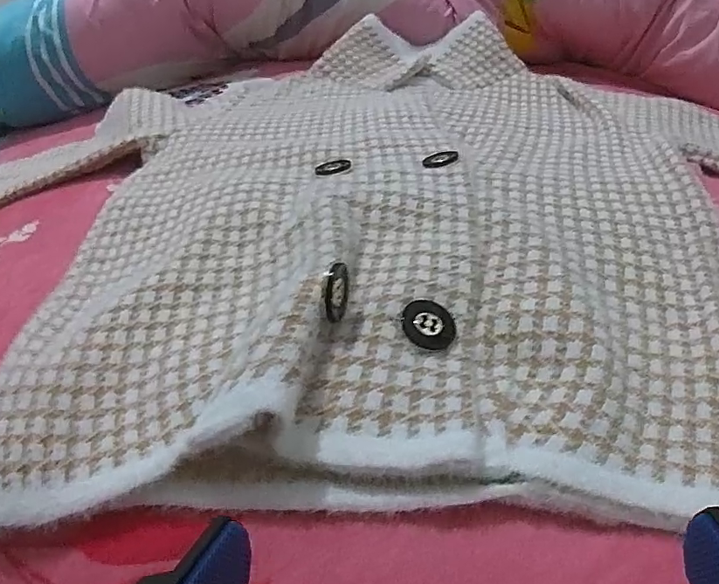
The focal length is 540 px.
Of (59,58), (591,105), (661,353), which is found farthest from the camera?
(59,58)

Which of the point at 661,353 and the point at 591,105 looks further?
the point at 591,105

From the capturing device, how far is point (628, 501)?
0.171 meters

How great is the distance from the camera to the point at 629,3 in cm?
57.4

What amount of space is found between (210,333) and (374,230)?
11.3 cm

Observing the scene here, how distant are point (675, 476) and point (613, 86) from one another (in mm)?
610

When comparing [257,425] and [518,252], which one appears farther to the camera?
[518,252]

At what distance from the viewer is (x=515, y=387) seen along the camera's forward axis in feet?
0.742

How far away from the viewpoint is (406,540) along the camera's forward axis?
0.597ft

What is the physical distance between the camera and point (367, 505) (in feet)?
0.625

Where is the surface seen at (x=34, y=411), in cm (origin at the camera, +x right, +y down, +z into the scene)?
(-15.9, 4.9, 22.1)

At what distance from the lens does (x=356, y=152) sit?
42.9 centimetres

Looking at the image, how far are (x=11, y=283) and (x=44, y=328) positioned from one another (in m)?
0.125

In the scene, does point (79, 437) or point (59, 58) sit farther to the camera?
point (59, 58)

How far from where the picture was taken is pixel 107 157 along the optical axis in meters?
0.483

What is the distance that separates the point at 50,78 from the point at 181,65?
0.689 ft

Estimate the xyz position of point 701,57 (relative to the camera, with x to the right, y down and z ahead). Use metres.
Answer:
(0.421, -0.329, 0.552)

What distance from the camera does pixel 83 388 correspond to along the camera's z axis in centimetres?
23.6

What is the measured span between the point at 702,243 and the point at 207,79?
728mm

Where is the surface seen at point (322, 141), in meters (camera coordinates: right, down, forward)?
(-0.034, -0.127, 0.444)

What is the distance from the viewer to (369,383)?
22.3 centimetres

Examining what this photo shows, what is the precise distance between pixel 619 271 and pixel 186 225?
0.902 ft

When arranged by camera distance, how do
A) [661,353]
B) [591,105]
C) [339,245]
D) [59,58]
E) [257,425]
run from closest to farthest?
1. [257,425]
2. [661,353]
3. [339,245]
4. [591,105]
5. [59,58]
